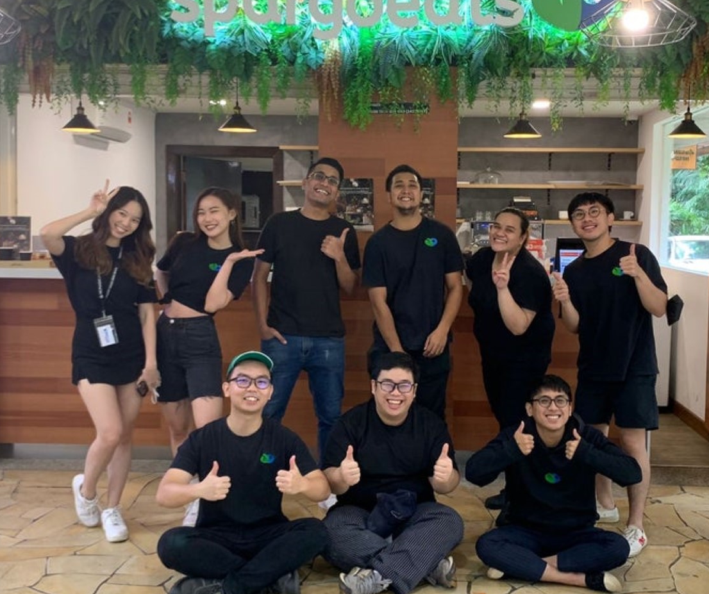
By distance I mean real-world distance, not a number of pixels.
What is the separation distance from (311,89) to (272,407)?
171 cm

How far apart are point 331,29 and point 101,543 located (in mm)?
2531

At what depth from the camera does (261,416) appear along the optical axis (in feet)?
9.26

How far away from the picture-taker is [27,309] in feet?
14.0

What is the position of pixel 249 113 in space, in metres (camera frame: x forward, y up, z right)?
(8.24, 1.99, -1.13)

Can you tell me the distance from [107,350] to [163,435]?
1256mm

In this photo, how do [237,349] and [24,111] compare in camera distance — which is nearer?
[237,349]

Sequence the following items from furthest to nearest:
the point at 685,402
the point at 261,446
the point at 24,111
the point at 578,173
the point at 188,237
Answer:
the point at 578,173
the point at 24,111
the point at 685,402
the point at 188,237
the point at 261,446

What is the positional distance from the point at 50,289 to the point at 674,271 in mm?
4400

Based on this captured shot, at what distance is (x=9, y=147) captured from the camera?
445 cm

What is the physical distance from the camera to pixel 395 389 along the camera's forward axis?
2.82m

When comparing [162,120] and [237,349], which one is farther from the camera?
[162,120]

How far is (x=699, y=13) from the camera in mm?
3660

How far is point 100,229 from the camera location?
3.17m

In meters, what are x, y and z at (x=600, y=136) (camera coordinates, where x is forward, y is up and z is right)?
(8.04, 1.70, 2.61)

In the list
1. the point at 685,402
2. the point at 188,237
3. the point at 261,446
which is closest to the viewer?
the point at 261,446

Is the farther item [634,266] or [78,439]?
[78,439]

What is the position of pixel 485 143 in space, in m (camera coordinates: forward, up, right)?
(8.14, 1.65, 1.40)

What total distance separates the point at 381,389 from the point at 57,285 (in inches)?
90.5

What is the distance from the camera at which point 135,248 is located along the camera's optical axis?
10.6 ft

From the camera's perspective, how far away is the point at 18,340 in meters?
4.29

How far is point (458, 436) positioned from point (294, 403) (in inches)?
36.6

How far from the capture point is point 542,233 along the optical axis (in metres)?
6.21
